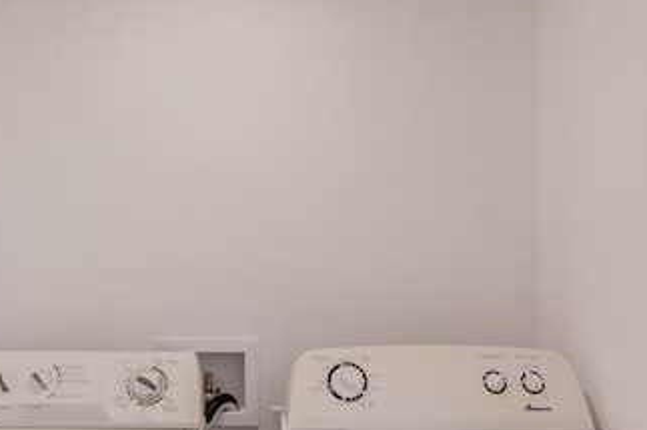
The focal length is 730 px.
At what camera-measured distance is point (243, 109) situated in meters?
1.82

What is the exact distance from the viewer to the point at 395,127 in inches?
73.1

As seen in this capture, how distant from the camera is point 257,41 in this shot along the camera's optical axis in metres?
1.82

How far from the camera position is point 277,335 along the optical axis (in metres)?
1.81

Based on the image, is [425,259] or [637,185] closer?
[637,185]

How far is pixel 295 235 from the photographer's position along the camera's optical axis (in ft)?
5.99

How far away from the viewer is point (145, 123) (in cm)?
180

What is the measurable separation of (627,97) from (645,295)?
1.24 feet

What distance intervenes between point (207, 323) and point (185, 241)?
0.21 metres

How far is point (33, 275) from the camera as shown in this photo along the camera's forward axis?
176cm

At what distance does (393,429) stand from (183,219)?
0.71 metres

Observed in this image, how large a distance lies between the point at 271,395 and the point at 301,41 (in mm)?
890

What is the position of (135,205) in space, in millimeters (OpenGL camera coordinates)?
(-473, 25, -1793)

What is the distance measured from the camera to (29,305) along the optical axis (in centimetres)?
176

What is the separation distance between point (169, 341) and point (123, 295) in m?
0.16

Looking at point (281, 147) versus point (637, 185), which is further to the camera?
point (281, 147)

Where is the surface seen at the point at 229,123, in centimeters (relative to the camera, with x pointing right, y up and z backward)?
(-24, 23, -182)

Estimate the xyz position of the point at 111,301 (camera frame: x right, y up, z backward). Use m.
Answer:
(-0.53, -0.22, -1.77)

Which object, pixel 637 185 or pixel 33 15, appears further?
pixel 33 15

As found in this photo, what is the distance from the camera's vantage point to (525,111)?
6.20ft

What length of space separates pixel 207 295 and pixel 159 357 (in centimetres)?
23
